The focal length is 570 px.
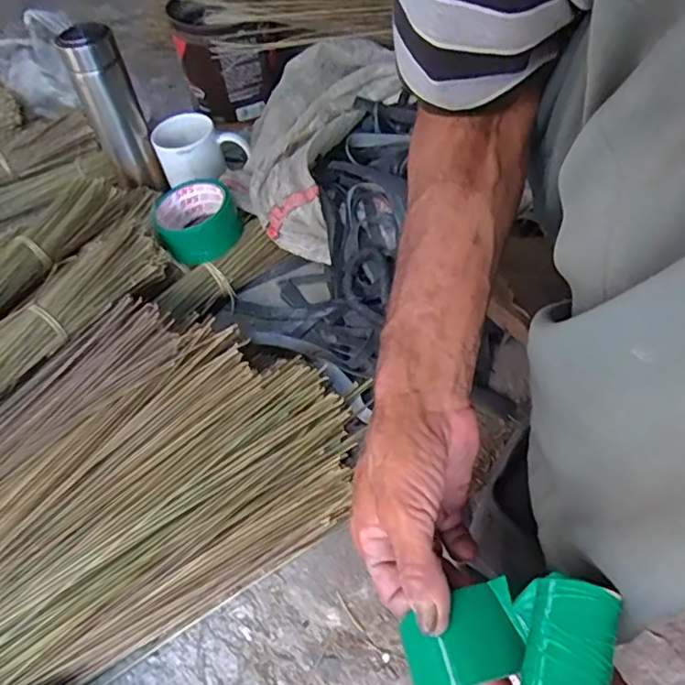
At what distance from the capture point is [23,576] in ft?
1.45

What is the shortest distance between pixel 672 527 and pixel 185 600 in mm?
363

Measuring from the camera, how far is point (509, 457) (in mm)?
473

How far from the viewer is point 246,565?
0.46 m

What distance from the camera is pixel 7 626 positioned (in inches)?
16.85

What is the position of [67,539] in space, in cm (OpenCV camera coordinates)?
(-22.0, 15.7, 45.7)

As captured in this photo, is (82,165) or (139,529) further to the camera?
(82,165)

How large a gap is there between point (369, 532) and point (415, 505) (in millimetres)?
48

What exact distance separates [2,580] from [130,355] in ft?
0.66

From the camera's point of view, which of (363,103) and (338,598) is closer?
(338,598)

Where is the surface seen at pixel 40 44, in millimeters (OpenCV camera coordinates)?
(-449, -443, 851)

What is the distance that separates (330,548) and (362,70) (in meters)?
0.63

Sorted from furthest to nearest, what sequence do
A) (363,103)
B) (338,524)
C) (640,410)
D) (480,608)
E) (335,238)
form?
(363,103), (335,238), (338,524), (480,608), (640,410)

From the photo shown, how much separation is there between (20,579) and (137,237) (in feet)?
1.09

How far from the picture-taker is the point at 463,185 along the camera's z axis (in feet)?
1.18

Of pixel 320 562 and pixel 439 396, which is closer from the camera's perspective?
pixel 439 396

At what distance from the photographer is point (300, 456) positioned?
50.0 cm

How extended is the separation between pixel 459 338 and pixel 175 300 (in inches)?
14.74

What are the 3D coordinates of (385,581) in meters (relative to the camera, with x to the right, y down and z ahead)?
(0.026, 0.142, 0.340)

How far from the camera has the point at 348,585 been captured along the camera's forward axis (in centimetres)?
45.8

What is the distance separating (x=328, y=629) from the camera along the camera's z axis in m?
0.45

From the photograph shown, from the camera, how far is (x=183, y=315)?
24.21 inches

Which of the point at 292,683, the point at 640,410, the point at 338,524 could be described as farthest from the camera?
the point at 338,524
